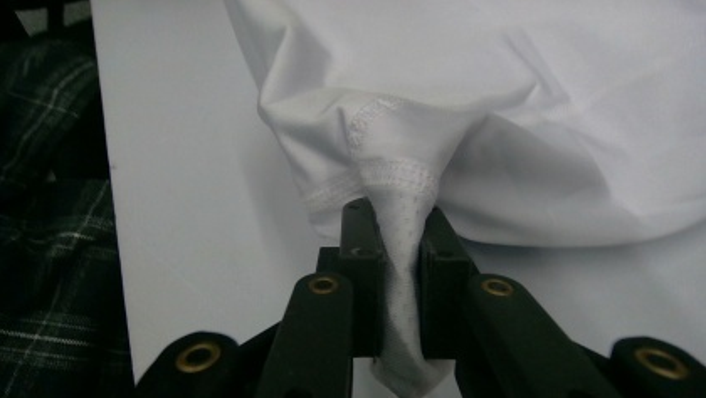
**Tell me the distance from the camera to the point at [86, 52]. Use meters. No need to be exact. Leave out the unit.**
0.25

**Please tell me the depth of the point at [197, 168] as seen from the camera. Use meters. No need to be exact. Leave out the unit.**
0.16

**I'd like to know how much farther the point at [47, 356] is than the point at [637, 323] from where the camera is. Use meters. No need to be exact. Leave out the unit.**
0.05

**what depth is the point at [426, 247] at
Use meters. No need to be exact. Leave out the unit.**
0.08

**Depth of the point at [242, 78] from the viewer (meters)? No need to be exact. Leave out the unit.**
0.18

